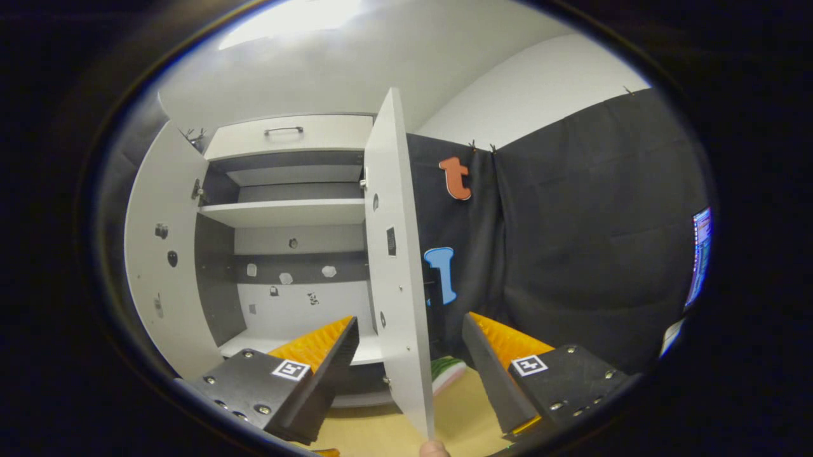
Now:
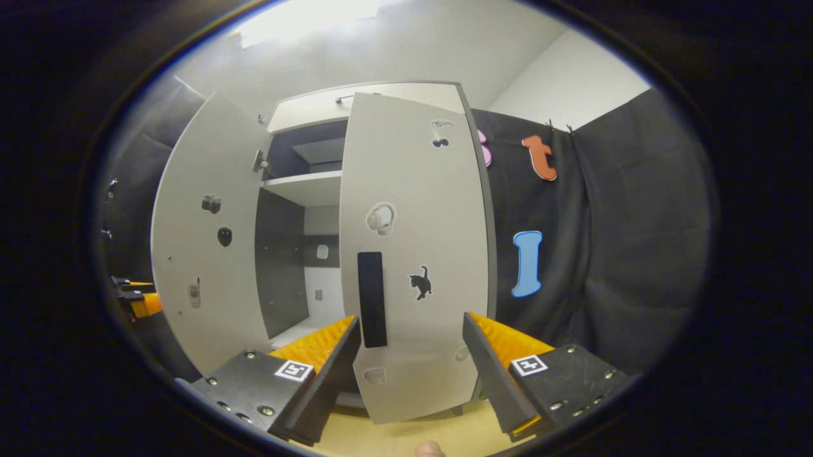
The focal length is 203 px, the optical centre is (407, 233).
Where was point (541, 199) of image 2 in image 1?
[453, 218]
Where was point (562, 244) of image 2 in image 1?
[475, 258]
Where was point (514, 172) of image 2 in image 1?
[428, 194]
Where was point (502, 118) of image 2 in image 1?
[425, 141]
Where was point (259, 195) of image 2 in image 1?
[196, 219]
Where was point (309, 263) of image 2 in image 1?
[241, 280]
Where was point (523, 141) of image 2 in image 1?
[440, 163]
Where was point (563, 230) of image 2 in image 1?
[475, 245]
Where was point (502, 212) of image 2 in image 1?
hidden
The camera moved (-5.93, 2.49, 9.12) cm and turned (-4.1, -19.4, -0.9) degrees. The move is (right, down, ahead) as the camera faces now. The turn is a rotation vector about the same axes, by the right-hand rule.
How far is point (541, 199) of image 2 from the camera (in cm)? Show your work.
Match in image 1: (453, 218)
Lens distortion: too large to triangulate
Estimated depth ≈ 79.0 cm
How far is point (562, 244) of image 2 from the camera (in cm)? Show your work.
Match in image 1: (475, 258)
Lens distortion: too large to triangulate
Estimated depth ≈ 76.5 cm
